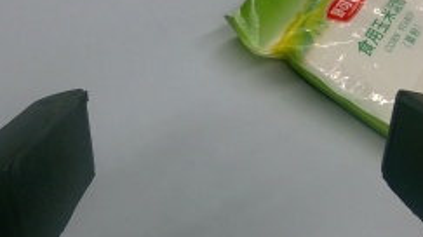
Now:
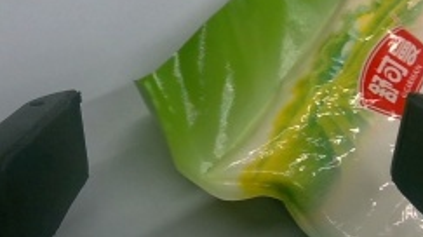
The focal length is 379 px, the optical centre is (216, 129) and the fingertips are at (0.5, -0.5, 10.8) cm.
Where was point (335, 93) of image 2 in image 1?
[313, 16]
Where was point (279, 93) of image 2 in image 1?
[288, 18]
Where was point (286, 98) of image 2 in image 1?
[291, 20]
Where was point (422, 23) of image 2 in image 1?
out of view
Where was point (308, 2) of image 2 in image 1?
out of view
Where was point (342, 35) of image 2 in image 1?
out of view
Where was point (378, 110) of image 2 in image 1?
[334, 21]
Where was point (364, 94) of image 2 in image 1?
[328, 16]
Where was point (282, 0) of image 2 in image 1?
out of view
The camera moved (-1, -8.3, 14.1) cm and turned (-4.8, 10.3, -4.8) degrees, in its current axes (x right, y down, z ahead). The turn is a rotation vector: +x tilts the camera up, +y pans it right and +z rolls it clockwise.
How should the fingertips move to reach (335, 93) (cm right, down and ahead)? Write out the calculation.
In image 1: (313, 16)
Lens distortion: small
With the camera's turn undone = (313, 16) rotated by (4.8, -10.3, 4.8) degrees = (255, -10)
Parallax in y = -10 - 93 = -103 px
Pixels from centre = -10 - 129 = -139 px
Depth = (focal length * move down - pixels from centre * move ahead) / parallax = (379 * (-8.3) - (-139) * 14.1) / (-103) = (-3145.7 - (-1959.9)) / (-103) = -1185.8 / (-103) = 11.5 cm
Right of the camera = (x - centre x) * depth / focal length = (335 - 216) * 11.5 / 379 = 3.6 cm
Down from the camera = (y - centre y) * depth / focal length = (93 - 129) * 11.5 / 379 = -1.1 cm
From the fingertips = (right, down, depth) - fingertips = (3.6, -1.1, 11.5) - (0.5, -0.5, 10.8) = (3.1, -0.6, 0.7) cm
Between the fingers? maybe
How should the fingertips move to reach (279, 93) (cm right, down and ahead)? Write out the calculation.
In image 1: (288, 18)
Lens distortion: small
With the camera's turn undone = (288, 18) rotated by (4.8, -10.3, 4.8) degrees = (230, -11)
Parallax in y = -11 - 93 = -104 px
Pixels from centre = -11 - 129 = -140 px
Depth = (focal length * move down - pixels from centre * move ahead) / parallax = (379 * (-8.3) - (-140) * 14.1) / (-104) = (-3145.7 - (-1974)) / (-104) = -1171.7 / (-104) = 11.3 cm
Right of the camera = (x - centre x) * depth / focal length = (279 - 216) * 11.3 / 379 = 1.9 cm
Down from the camera = (y - centre y) * depth / focal length = (93 - 129) * 11.3 / 379 = -1.1 cm
From the fingertips = (right, down, depth) - fingertips = (1.9, -1.1, 11.3) - (0.5, -0.5, 10.8) = (1.4, -0.6, 0.5) cm
Between the fingers? maybe
